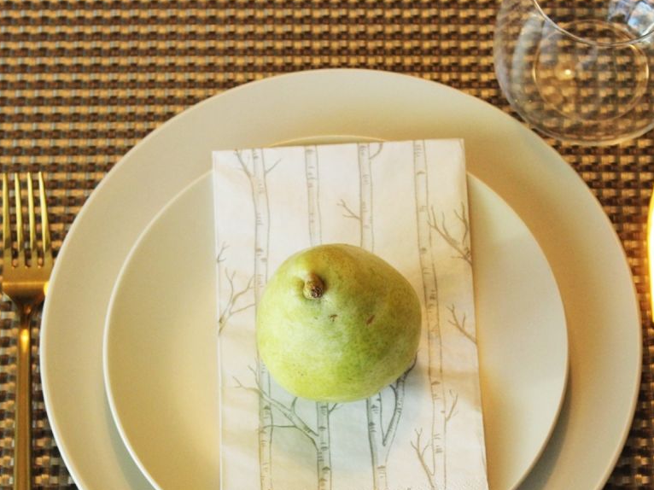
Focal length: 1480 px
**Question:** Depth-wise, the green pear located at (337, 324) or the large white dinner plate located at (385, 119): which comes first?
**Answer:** green pear

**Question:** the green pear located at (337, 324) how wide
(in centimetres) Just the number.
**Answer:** 6.9

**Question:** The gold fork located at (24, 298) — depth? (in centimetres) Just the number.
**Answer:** 72.4

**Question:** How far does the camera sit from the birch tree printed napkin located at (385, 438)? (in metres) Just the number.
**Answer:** 0.664

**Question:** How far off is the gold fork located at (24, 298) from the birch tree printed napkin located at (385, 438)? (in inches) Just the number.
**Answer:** 7.7

